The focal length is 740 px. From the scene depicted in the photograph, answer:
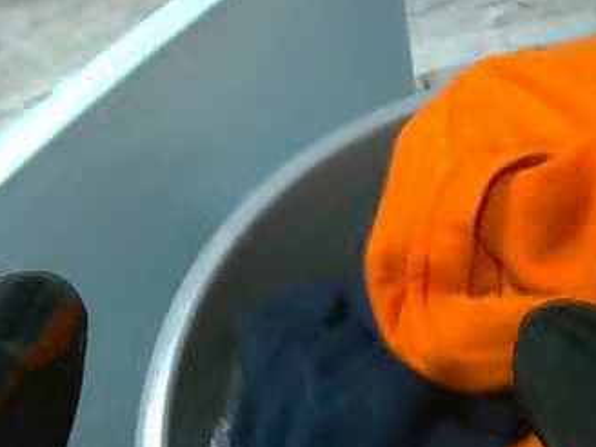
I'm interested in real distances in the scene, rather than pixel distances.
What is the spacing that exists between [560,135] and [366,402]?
11.1 centimetres

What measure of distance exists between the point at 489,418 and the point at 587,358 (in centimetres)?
14.0

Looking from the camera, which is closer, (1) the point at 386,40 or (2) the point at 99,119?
(2) the point at 99,119

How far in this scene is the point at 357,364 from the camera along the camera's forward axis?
243 mm

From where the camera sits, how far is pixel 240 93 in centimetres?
37.3

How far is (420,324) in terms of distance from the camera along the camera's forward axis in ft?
0.75

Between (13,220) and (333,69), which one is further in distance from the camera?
(333,69)

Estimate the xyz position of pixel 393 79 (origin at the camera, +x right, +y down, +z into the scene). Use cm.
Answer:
(5.7, -8.7, 45.9)

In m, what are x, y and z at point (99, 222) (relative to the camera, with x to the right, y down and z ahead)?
(-0.092, 0.000, 0.336)

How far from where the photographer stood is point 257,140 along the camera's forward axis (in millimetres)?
392

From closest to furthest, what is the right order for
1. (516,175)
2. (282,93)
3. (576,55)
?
(516,175) < (576,55) < (282,93)

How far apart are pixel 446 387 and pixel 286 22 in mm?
223

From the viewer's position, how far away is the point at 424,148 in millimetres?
280

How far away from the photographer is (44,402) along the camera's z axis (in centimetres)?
7.9

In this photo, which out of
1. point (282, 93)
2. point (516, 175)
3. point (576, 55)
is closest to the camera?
point (516, 175)

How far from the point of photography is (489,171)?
23.8 cm

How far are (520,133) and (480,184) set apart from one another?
1.46 inches

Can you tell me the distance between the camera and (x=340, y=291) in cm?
28.8

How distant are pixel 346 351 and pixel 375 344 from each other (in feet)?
0.04

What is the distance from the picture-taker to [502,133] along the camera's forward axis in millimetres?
265

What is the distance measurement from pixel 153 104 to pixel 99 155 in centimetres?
3.5

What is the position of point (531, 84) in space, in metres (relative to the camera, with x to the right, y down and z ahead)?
(0.089, -0.052, 0.289)
